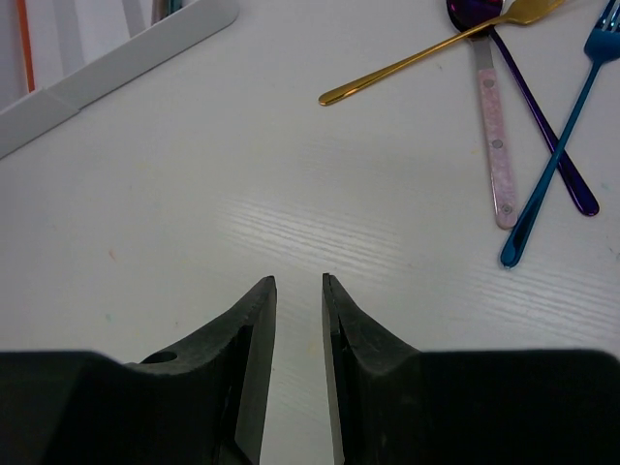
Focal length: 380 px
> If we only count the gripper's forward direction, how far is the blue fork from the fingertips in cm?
18.4 centimetres
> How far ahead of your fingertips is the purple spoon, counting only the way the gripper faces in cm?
22.9 centimetres
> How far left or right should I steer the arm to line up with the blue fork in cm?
20.6 centimetres to the right
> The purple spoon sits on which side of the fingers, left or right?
right
